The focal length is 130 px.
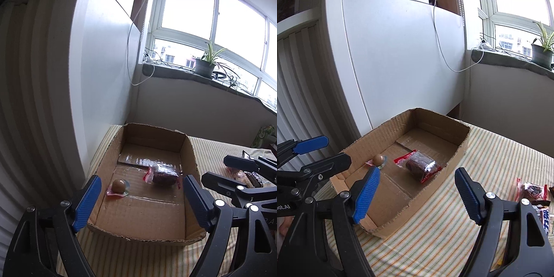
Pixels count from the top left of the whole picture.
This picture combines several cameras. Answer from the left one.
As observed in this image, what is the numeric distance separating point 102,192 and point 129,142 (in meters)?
0.17

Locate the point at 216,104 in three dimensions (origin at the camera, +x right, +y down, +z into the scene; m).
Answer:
(0.507, -0.229, 0.736)

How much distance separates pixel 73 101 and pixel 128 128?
18.4 cm

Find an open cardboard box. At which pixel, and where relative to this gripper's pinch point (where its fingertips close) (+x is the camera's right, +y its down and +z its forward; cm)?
(191, 149), offset (11.4, -1.4, 14.8)

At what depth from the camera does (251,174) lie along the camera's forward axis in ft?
0.75

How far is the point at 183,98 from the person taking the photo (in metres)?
0.76

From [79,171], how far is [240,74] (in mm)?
1957

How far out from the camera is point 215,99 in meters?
0.72

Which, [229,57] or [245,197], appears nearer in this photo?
[245,197]

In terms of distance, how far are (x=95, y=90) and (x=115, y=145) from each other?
12.6cm

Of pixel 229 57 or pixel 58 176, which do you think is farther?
pixel 229 57

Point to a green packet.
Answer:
(264, 136)

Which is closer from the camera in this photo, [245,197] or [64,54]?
[245,197]

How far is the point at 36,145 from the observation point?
0.22m

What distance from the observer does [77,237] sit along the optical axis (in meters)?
0.15

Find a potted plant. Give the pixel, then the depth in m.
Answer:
[204, 66], 0.682 m

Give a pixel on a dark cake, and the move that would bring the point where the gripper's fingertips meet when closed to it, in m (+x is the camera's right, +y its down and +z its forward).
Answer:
(164,176), offset (0.046, 0.035, 0.115)

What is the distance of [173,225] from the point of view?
7.15 inches

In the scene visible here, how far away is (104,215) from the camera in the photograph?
0.19 meters

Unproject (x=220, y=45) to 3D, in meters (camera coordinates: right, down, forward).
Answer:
(0.969, -1.133, 1.047)

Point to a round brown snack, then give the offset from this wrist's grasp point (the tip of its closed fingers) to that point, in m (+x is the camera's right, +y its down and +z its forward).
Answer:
(119, 186), offset (-0.040, 0.049, 0.099)

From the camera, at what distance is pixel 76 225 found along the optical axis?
0.06 meters
